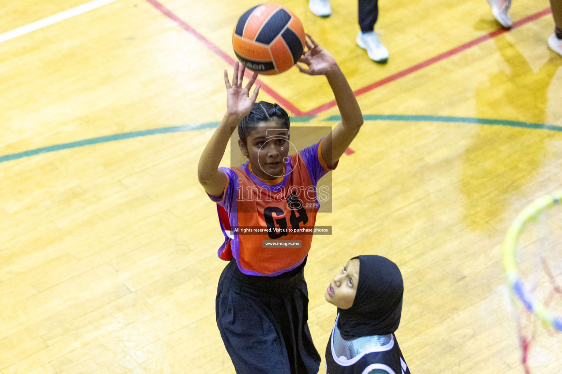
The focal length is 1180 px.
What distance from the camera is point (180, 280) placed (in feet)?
23.8

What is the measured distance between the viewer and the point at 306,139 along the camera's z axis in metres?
8.93

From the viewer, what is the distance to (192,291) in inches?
281

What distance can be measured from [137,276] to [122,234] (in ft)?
1.92

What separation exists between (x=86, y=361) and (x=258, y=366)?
6.46 ft

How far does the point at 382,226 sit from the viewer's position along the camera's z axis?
7.88 m

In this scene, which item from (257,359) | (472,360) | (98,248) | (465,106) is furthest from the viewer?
(465,106)

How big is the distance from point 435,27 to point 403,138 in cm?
277

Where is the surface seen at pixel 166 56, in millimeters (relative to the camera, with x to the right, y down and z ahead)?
(-1048, -1199, 10789)

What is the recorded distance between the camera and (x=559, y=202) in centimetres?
819

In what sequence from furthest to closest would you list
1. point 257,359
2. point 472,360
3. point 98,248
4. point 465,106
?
1. point 465,106
2. point 98,248
3. point 472,360
4. point 257,359

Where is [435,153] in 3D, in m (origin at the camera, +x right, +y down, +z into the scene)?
(1.17, -0.26, 8.92)

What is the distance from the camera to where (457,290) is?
7098 mm

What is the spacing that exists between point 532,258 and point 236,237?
3263 mm

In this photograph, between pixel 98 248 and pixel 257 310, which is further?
pixel 98 248

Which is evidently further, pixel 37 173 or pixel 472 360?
pixel 37 173

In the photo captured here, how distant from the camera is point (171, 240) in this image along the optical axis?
7.70 meters

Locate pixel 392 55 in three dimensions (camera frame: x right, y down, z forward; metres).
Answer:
(1.03, -1.22, 10.95)

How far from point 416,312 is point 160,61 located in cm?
463

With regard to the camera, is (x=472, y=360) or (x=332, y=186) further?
(x=332, y=186)

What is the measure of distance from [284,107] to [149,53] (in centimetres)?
182

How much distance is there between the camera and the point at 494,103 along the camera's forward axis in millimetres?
9750

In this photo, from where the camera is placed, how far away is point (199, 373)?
20.6 feet
